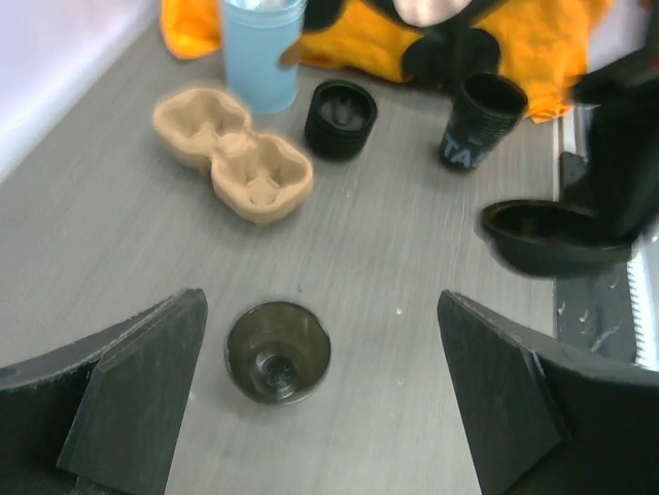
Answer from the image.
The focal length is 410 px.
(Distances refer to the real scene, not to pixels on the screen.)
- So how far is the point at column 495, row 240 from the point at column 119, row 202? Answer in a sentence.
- The distance from the point at column 495, row 240 to the point at column 119, row 202 is 44.8 centimetres.
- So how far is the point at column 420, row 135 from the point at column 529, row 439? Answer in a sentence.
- The distance from the point at column 420, row 135 to the point at column 529, row 439 is 58.8 centimetres.
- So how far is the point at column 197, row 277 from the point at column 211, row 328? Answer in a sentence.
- The distance from the point at column 197, row 277 to the point at column 211, row 328 is 6.4 centimetres.
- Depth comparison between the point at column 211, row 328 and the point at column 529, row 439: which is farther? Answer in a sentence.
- Comparing the point at column 529, row 439 and the point at column 211, row 328, the more distant object is the point at column 211, row 328.
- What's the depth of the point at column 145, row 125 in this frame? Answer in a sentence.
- Along the camera's viewing axis, the point at column 145, row 125 is 56.7 centimetres out.
